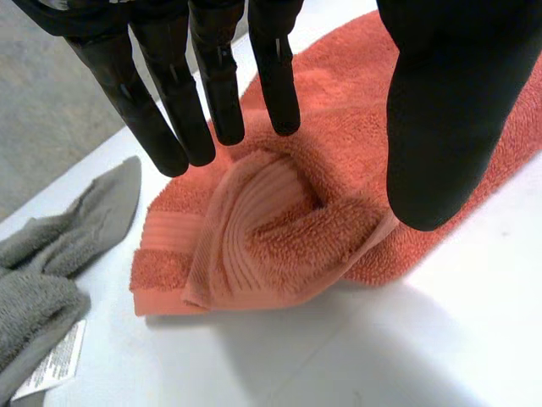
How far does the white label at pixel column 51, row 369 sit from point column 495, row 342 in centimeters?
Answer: 26.5
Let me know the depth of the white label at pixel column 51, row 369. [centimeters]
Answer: 22.6
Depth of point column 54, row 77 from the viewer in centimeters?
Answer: 50.0
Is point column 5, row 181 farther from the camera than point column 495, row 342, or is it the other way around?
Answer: point column 5, row 181
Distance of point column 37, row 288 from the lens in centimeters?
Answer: 23.9
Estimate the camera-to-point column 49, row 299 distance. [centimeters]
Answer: 23.5
